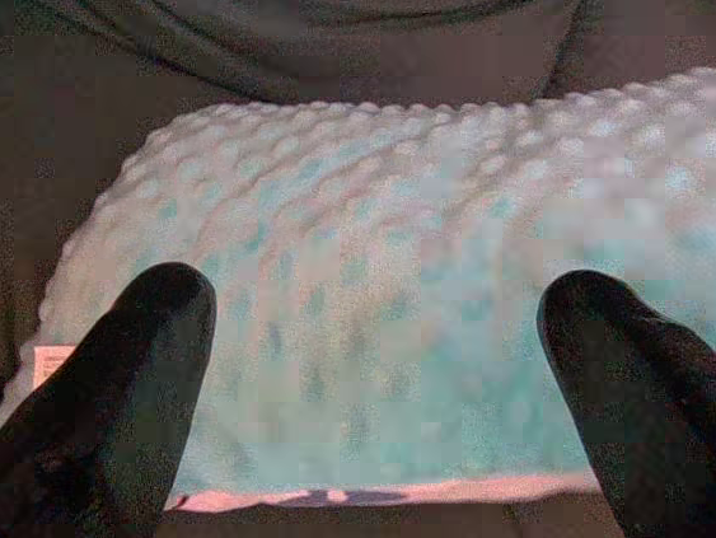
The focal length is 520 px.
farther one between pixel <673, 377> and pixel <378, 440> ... Pixel <378, 440>
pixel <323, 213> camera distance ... 199 millimeters
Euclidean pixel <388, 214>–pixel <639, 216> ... 84 millimeters
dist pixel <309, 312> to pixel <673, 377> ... 129 millimeters
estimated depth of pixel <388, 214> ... 193 millimeters
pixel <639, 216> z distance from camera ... 171 millimeters
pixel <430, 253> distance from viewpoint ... 180 millimeters
